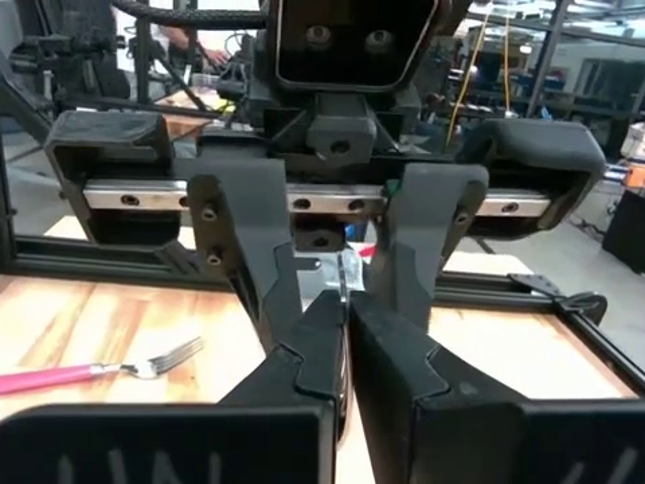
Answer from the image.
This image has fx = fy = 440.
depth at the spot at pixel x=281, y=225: 13.4 centimeters.
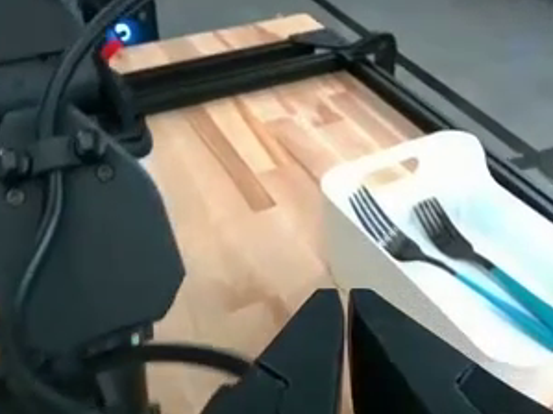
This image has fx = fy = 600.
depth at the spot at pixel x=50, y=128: 19.6 centimeters.
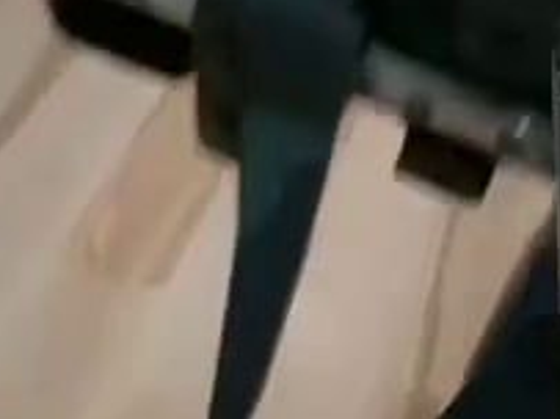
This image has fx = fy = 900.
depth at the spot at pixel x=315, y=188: 15.6 centimeters.
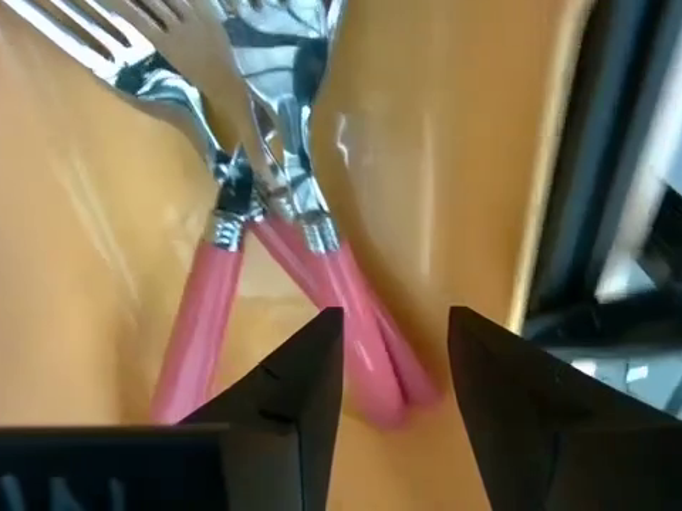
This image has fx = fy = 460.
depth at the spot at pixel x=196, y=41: 11.6 centimeters.
